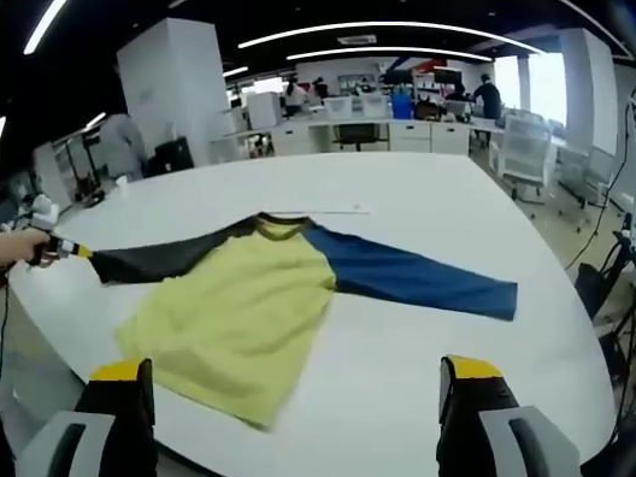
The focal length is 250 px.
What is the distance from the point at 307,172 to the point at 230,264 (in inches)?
22.18

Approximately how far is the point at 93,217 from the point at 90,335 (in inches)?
42.81

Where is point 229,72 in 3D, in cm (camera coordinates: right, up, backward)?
(-241.9, 483.1, -591.6)

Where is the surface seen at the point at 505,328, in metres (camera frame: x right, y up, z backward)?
(0.274, -0.123, -0.279)

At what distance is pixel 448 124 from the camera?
199.3 cm

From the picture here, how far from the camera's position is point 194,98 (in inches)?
98.32

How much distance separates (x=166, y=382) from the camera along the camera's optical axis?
0.858ft

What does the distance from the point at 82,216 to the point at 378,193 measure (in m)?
1.713

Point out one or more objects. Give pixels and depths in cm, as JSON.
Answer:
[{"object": "white table", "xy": [422, 201], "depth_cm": 63.7}, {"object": "dark grey sleeve", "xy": [157, 259], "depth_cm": 50.4}, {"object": "blue sleeve", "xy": [410, 276], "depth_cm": 39.6}, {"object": "thin pale strip", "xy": [325, 212], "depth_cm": 63.6}, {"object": "white pillar", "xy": [175, 81], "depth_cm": 220.6}]

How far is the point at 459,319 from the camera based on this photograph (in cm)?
31.2

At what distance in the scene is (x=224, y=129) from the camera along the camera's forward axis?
258.2cm

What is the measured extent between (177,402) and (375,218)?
1.732 feet

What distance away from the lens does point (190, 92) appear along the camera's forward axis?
2.424m

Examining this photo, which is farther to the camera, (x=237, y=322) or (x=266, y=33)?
(x=266, y=33)

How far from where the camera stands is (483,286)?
0.353 meters

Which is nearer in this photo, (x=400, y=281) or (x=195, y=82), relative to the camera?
(x=400, y=281)

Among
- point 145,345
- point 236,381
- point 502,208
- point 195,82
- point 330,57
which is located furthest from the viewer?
point 330,57

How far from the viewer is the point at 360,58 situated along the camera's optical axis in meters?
5.724
